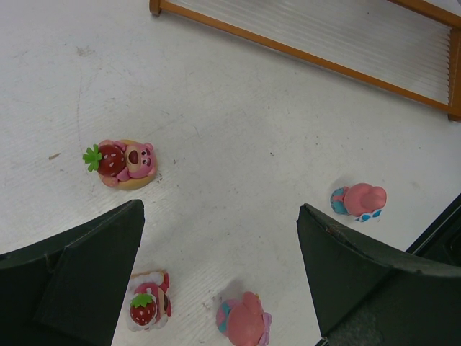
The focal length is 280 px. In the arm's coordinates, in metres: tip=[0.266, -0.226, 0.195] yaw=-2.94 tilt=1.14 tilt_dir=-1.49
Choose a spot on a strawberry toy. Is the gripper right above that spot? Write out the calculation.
Strawberry toy: pixel (106, 158)
Going straight down, the gripper lands at: (185, 228)
Gap right in the picture ≈ -0.082 m
Gap up in the picture ≈ 0.059 m
Picture right, in the arm's axes = (cos(yaw), sin(yaw)) = (cos(-2.94), sin(-2.94)) = (-0.980, -0.200)
Picture up, in the arm's axes = (-sin(yaw), cos(yaw)) = (0.200, -0.980)
Move = gap right * picture right + gap up * picture up = -0.082 * (-0.980, -0.200) + 0.059 * (0.200, -0.980) = (0.092, -0.041) m
Target = tip + move = (0.266, -0.226) + (0.092, -0.041) = (0.358, -0.267) m
Distance to move = sqrt(0.092^2 + (-0.041)^2) = 0.101 m
Lined up (within 0.02 m)? 0.101 >= 0.02, so no
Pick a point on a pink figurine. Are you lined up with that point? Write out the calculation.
Pink figurine: pixel (242, 320)
Going straight down, the gripper lands at: (185, 228)
Gap right in the picture ≈ 0.053 m
Gap up in the picture ≈ -0.086 m
Picture right, in the arm's axes = (cos(yaw), sin(yaw)) = (cos(-2.94), sin(-2.94)) = (-0.980, -0.200)
Picture up, in the arm's axes = (-sin(yaw), cos(yaw)) = (0.200, -0.980)
Move = gap right * picture right + gap up * picture up = 0.053 * (-0.980, -0.200) + (-0.086) * (0.200, -0.980) = (-0.069, 0.074) m
Target = tip + move = (0.266, -0.226) + (-0.069, 0.074) = (0.197, -0.152) m
Distance to move = sqrt((-0.069)^2 + 0.074^2) = 0.101 m
Lined up (within 0.02 m)? 0.101 >= 0.02, so no
